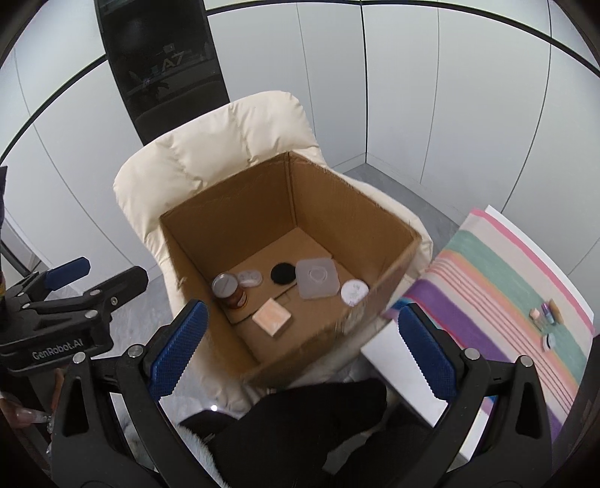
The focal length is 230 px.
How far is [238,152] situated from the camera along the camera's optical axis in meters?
0.514

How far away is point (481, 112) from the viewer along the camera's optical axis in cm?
57.9

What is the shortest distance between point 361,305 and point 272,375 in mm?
123

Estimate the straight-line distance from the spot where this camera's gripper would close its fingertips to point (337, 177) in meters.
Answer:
0.260

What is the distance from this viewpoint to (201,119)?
0.454 meters

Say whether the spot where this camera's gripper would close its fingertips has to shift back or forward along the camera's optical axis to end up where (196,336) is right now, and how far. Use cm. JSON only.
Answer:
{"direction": "back", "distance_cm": 3.6}

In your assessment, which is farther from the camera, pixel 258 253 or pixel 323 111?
pixel 323 111

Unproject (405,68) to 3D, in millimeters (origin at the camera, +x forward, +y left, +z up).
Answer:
(750, -472, 760)

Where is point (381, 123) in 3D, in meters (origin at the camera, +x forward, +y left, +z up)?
(1.100, -0.444, 0.621)

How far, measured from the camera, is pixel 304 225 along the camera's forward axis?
529 mm

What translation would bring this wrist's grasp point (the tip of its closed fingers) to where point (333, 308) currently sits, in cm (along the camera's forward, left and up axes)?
(29.5, -6.1, -9.8)

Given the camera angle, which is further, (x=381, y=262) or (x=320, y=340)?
(x=381, y=262)

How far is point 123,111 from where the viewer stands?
52.9cm

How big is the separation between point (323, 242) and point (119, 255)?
952mm

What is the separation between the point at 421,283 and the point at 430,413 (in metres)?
0.246

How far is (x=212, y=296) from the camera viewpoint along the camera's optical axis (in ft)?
1.396

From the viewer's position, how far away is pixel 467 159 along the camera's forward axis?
0.762m

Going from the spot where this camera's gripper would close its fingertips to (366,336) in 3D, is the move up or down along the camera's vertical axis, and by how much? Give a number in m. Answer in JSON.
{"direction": "down", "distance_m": 0.140}

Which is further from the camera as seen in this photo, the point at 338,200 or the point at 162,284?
the point at 162,284

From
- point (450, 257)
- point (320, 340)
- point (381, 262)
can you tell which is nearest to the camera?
point (320, 340)

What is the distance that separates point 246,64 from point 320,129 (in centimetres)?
51.0

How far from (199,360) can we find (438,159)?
3.775 ft

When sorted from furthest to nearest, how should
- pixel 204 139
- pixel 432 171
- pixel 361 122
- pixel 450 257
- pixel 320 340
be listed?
pixel 361 122 → pixel 432 171 → pixel 204 139 → pixel 450 257 → pixel 320 340

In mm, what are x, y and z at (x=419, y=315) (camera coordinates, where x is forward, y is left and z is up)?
(91, -54, -36)

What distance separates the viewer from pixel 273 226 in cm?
51.9

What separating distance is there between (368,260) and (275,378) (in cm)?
24.5

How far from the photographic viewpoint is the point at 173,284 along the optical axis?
1.243 ft
